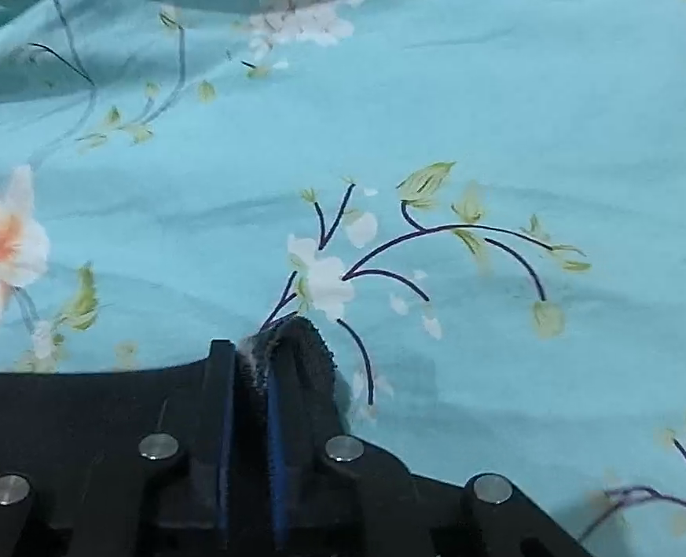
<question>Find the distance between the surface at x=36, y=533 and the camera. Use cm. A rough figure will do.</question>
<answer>6 cm</answer>
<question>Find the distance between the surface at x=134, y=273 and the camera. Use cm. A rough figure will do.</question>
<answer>19 cm</answer>
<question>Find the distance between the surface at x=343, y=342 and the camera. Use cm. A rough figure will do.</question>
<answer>15 cm</answer>
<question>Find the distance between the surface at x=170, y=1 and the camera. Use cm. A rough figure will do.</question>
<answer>23 cm</answer>
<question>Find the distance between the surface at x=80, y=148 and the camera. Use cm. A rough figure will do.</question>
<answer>23 cm</answer>
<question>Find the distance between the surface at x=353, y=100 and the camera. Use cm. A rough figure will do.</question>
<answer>19 cm</answer>
